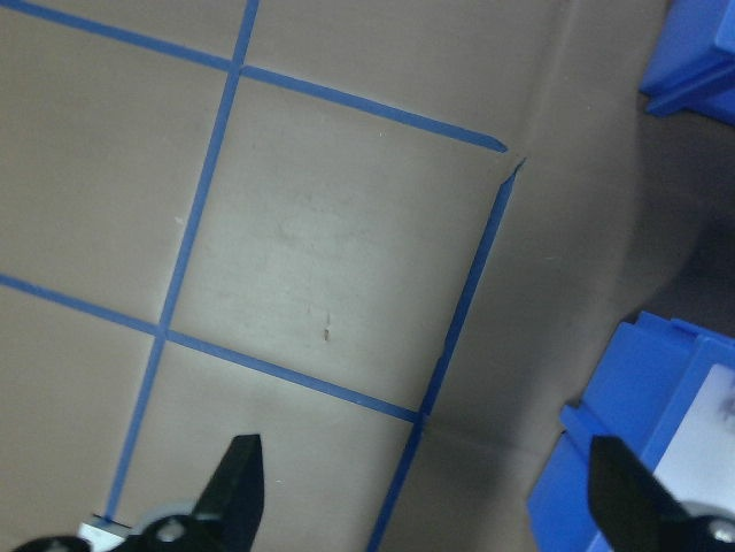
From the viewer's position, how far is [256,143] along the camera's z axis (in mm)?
444

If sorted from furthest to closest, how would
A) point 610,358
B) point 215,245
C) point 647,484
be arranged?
point 215,245
point 610,358
point 647,484

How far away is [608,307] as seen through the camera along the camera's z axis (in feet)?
1.43

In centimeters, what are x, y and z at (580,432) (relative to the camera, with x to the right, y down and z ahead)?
(15.7, 11.8, 40.0)

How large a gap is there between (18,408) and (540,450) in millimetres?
470

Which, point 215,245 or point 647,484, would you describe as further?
point 215,245

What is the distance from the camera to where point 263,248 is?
453 mm

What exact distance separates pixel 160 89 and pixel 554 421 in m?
0.43

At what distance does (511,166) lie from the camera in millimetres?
429

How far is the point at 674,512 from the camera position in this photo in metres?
0.10

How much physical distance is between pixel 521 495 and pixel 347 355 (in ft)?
0.63

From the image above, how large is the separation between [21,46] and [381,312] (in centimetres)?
38.2

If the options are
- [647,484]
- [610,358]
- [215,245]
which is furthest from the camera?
[215,245]

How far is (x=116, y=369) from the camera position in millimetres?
475

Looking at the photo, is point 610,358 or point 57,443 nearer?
point 610,358

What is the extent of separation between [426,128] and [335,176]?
84 mm

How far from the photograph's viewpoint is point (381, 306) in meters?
0.45

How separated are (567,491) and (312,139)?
339 mm

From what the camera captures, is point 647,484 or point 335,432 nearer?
point 647,484

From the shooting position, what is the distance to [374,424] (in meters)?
0.46

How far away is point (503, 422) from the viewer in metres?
0.45

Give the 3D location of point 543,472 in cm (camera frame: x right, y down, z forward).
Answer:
(14.6, 16.6, 45.2)

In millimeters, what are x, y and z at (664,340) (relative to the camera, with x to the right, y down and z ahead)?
(193, 42, 351)
